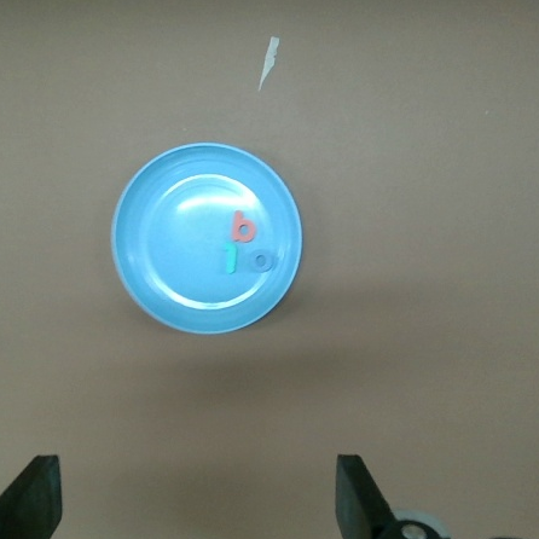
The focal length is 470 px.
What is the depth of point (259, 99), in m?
0.488
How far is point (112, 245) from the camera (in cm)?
49.3
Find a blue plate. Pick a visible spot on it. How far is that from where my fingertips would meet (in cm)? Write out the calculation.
Where the fingertips would meet: at (200, 465), depth ≈ 16.4 cm
Blue plate: at (206, 241), depth ≈ 50.8 cm
Forward = object depth - fingertip depth = 50.8 - 16.4 = 34.4 cm
Right of the fingertips ≈ -1.5 cm
Down from the fingertips ≈ -11.3 cm
Total distance = sqrt(forward^2 + right^2 + down^2) = sqrt(34.4^2 + (-1.5)^2 + (-11.3)^2) = 36.2 cm
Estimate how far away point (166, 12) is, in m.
0.481
